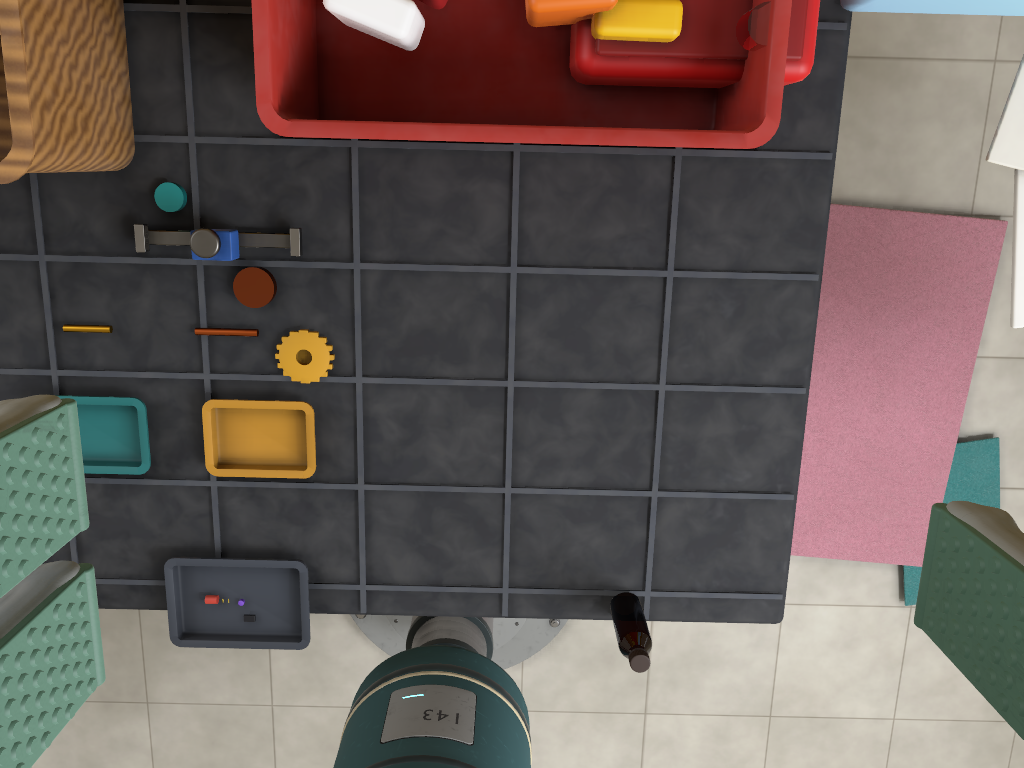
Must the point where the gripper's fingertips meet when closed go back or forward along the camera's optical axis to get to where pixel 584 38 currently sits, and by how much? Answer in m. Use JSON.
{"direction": "forward", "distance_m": 0.755}

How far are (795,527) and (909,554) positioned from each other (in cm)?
27.1

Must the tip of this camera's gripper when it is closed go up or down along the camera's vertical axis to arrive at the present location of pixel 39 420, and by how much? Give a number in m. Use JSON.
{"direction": "up", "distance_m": 0.027}

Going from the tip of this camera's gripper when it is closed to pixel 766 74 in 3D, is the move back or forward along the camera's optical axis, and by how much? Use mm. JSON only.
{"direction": "forward", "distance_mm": 678}

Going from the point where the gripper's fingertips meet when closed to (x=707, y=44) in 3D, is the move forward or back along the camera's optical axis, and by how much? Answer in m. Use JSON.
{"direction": "forward", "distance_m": 0.743}

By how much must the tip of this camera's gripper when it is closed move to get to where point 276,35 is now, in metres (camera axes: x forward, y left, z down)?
(0.686, 0.232, -0.378)

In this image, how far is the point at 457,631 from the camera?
1556 millimetres

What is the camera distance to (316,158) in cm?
108.0

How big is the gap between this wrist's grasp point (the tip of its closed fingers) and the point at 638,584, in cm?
109.5

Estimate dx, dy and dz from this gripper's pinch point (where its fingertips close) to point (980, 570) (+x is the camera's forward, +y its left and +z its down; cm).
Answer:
(-2.0, -8.3, -0.1)

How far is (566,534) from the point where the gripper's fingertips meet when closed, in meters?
1.050

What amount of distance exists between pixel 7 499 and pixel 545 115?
0.985 meters

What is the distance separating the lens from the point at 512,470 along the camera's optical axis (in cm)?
118.2

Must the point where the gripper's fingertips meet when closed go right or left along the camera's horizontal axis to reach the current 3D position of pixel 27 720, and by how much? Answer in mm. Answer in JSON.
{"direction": "left", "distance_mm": 83}

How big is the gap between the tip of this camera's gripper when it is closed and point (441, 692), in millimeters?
1150

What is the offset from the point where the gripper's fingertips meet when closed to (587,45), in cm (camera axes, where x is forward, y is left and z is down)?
(75.5, -8.1, -39.4)

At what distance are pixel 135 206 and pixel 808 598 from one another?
165.5 cm

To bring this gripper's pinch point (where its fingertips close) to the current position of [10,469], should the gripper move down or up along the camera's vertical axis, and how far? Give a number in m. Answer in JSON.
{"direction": "up", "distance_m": 0.020}

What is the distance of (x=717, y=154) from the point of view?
3.524ft

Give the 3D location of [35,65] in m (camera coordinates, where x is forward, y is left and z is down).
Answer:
(0.844, 0.462, -0.309)
